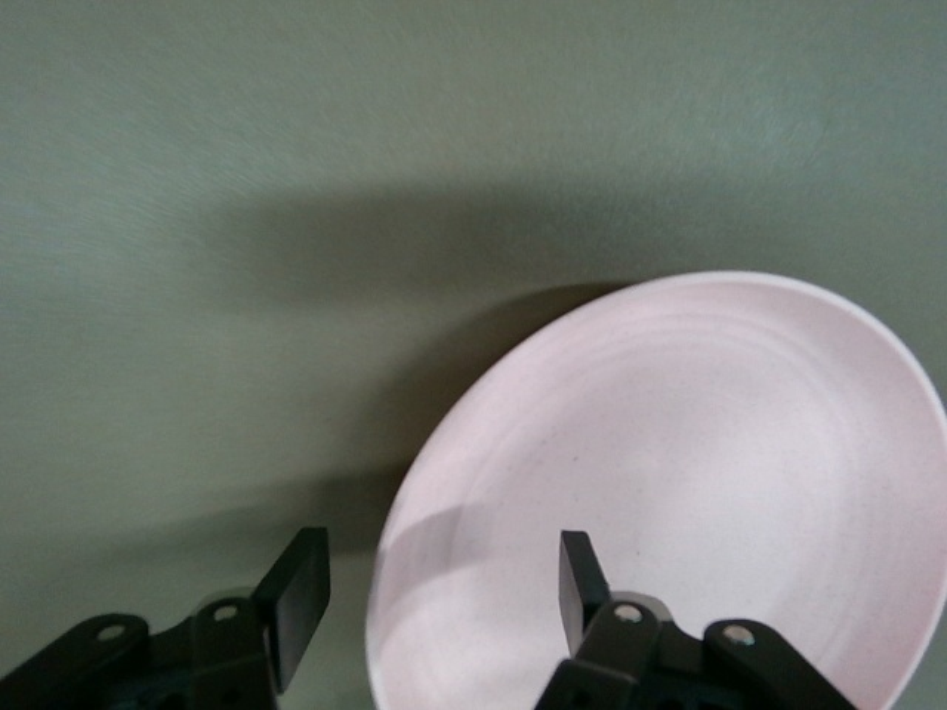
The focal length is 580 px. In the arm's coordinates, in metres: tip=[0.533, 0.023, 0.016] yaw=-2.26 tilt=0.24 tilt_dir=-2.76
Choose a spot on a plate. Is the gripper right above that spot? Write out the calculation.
Plate: pixel (737, 432)
Spot straight below the gripper: (434, 551)
Gap right in the image ≈ 0.108 m
Gap up in the image ≈ 0.028 m
Image right, in the arm's axes = (cos(yaw), sin(yaw)) = (cos(-2.26), sin(-2.26)) = (-0.636, -0.772)
Image up, in the arm's axes = (-sin(yaw), cos(yaw)) = (0.772, -0.636)
Move = gap right × image right + gap up × image up = 0.108 × (-0.636, -0.772) + 0.028 × (0.772, -0.636) = (-0.047, -0.101) m
Target = tip + move = (0.533, 0.023) + (-0.047, -0.101) = (0.486, -0.078) m
Length of the move = √((-0.047)² + (-0.101)²) = 0.111 m
Lined up (within 0.02 m)? 0.111 ≥ 0.02, so no
